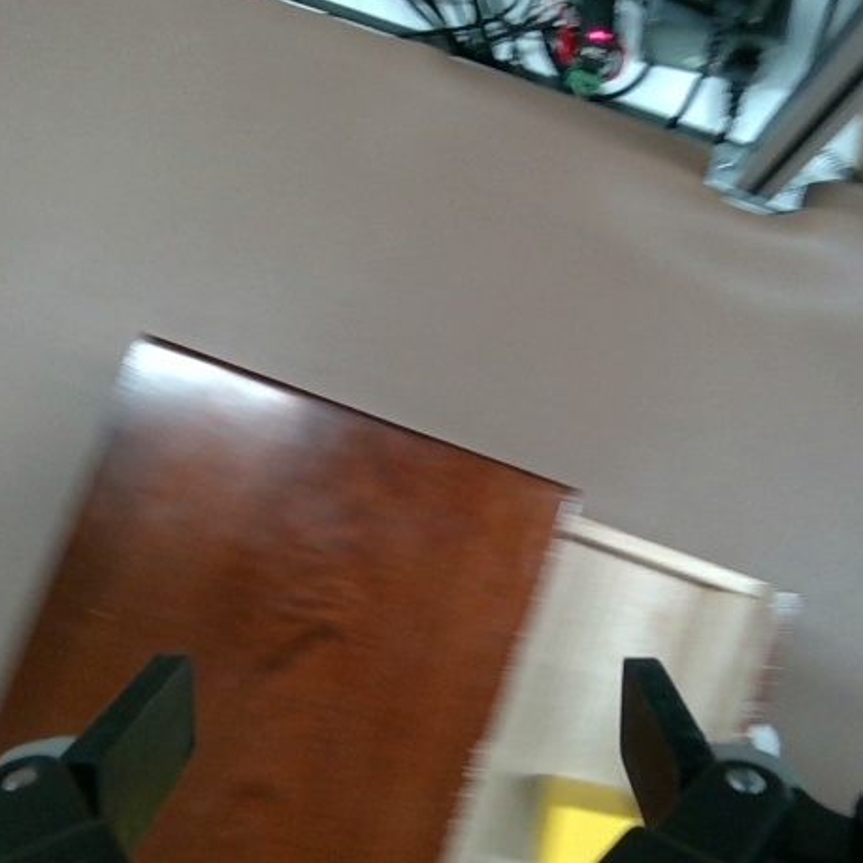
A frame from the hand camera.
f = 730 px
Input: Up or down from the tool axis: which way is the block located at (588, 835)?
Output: down
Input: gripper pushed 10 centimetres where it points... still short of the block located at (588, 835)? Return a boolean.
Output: true
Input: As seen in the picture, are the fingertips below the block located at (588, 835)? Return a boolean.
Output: false
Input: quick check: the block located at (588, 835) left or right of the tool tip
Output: right
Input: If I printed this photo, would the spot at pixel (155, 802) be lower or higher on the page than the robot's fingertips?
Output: lower
